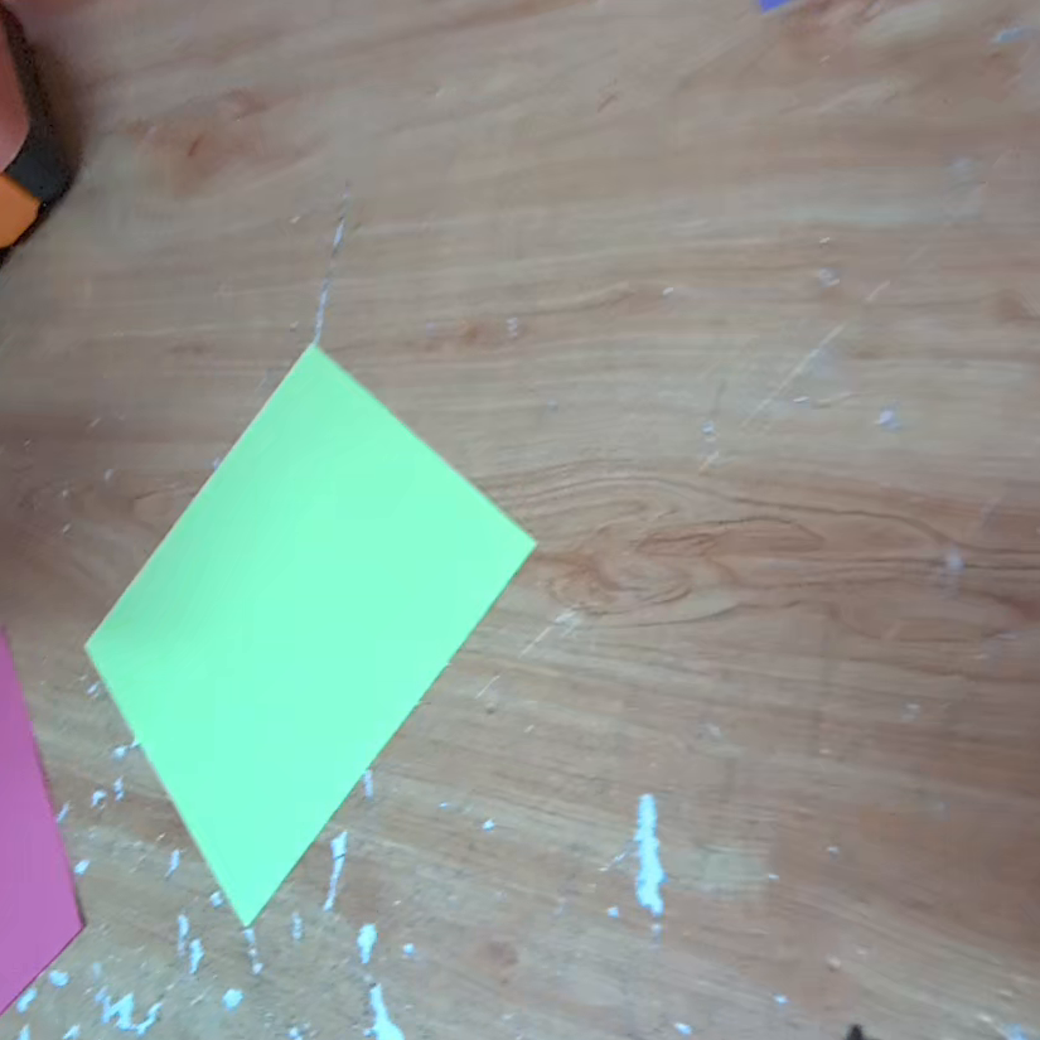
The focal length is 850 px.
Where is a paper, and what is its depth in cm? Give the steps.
Pixel: (334, 564)
Edge pixels: (167, 784), (424, 443)
Size in the image = √((424 − 167)² + (784 − 443)²) = 427 px
Actual size ≈ 14.4 cm
Depth = focal length × actual size / size in the image = 850 × 14.4 / 427 = 28.7 cm
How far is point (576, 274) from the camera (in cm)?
29.6
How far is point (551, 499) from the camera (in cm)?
27.1
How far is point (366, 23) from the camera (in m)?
0.396
